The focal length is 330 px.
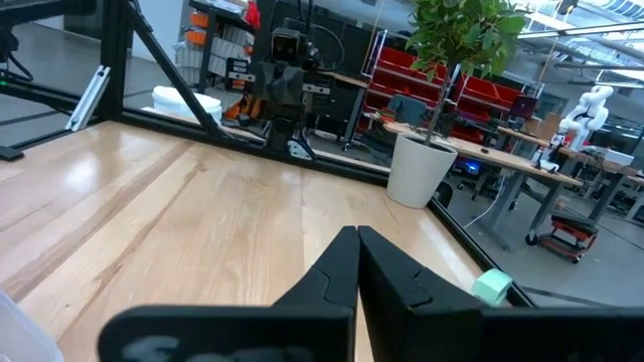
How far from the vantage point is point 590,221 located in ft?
10.220

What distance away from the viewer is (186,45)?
246.0 centimetres

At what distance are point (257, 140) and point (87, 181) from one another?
37.6 centimetres

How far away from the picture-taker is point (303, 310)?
0.035 metres

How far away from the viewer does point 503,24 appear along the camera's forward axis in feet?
1.826

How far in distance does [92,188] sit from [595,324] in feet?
1.683

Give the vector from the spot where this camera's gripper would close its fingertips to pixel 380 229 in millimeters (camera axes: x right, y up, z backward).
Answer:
(88, -63, -450)

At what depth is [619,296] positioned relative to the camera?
8.675ft

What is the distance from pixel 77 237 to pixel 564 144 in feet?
11.629

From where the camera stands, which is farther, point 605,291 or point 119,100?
point 605,291

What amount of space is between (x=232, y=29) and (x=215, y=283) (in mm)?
2805

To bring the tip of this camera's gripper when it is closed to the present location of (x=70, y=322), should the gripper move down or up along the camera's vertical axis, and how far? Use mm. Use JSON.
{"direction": "down", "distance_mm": 89}

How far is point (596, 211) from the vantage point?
3218mm

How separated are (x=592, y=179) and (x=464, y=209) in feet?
4.320

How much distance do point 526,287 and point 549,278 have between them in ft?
1.430

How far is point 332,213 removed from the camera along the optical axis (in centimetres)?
56.1

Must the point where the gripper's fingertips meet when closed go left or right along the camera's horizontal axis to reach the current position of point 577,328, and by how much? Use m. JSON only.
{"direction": "right", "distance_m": 0.017}

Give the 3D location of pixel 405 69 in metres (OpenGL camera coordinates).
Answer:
(1.074, 1.477, -4.256)

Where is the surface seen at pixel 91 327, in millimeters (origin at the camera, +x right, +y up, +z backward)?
(-180, -112, -249)

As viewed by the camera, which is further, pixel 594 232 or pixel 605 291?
pixel 594 232

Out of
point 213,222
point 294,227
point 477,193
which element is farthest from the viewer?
point 477,193

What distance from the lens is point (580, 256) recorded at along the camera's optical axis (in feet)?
10.224

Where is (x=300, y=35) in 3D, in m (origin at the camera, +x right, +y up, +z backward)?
(-0.037, 0.240, -0.530)

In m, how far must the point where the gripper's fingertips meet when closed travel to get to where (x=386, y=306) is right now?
0.040

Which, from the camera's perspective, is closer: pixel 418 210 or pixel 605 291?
pixel 418 210

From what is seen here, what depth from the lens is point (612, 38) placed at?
441.0 cm

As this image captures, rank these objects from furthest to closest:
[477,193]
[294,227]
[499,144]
[477,193]
[499,144]
[294,227]
